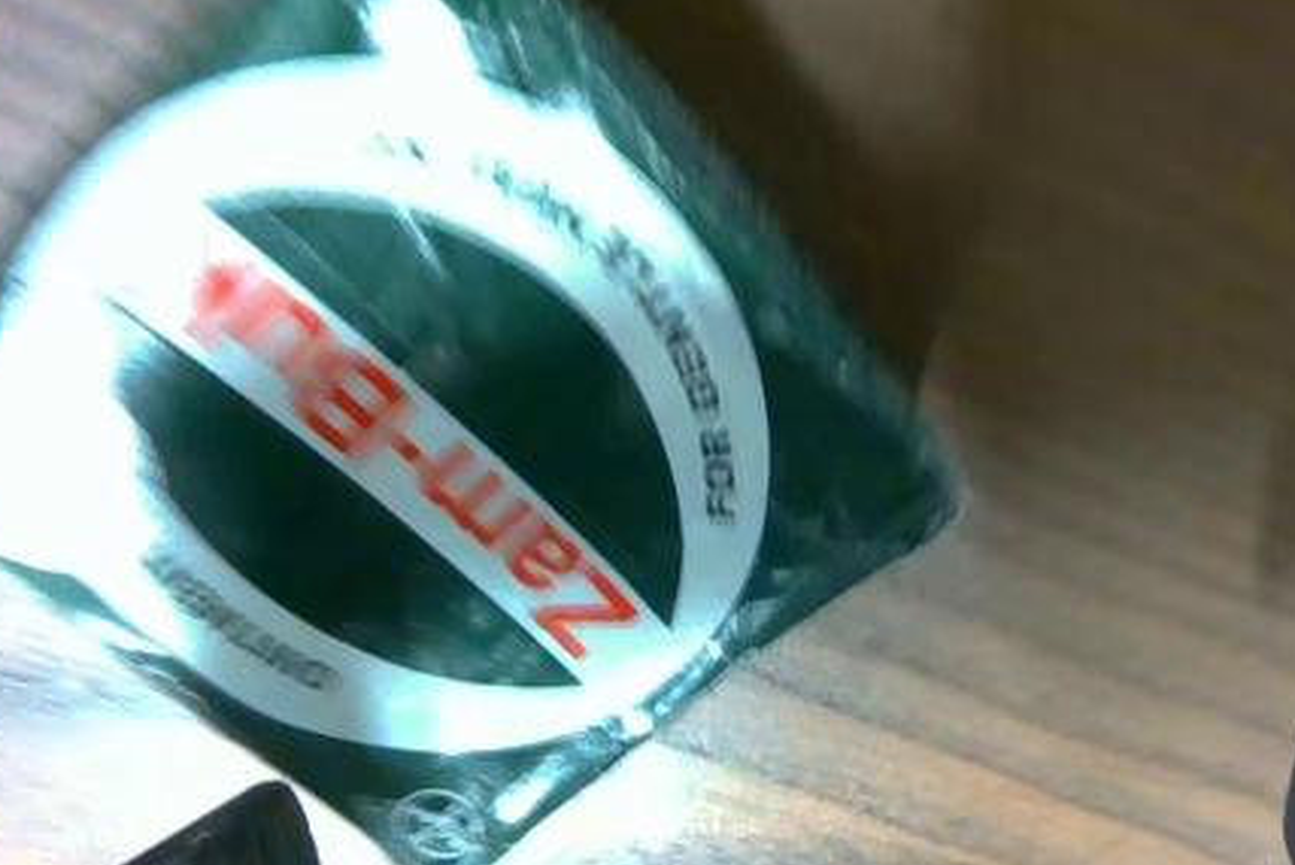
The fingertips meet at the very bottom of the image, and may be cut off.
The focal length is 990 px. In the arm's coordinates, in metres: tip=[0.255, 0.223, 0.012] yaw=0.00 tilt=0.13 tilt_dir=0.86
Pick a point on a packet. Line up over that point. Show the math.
Packet: at (410, 414)
Going straight down, the gripper lands at: (754, 724)
Error right in the picture ≈ -0.028 m
Error up in the picture ≈ 0.044 m
Picture right, in the arm's axes = (cos(yaw), sin(yaw)) = (cos(0.00), sin(0.00)) = (1.000, 0.000)
Picture up, in the arm's axes = (-sin(yaw), cos(yaw)) = (0.000, 1.000)
Move = error right * picture right + error up * picture up = -0.028 * (1.000, 0.000) + 0.044 * (0.000, 1.000) = (-0.028, 0.044) m
New position = tip + move = (0.255, 0.223) + (-0.028, 0.044) = (0.227, 0.267) m
Distance to move = sqrt((-0.028)^2 + 0.044^2) = 0.052 m
Lined up before moving (within 0.02 m)? 0.052 >= 0.02, so no
